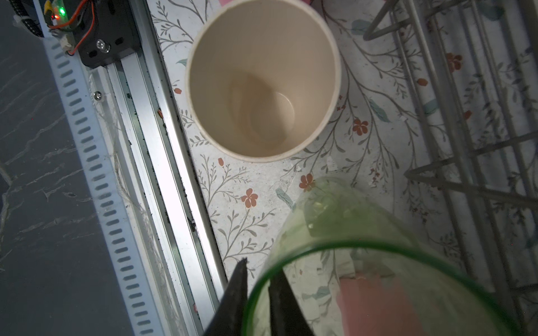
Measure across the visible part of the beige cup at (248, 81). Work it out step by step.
Actual size ≈ 7.8 cm
Endpoints: (185, 81), (340, 81)
Size in the image = 340 - 185 = 155 px
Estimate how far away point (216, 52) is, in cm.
11.1
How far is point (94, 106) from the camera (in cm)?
22.2
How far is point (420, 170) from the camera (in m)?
0.182
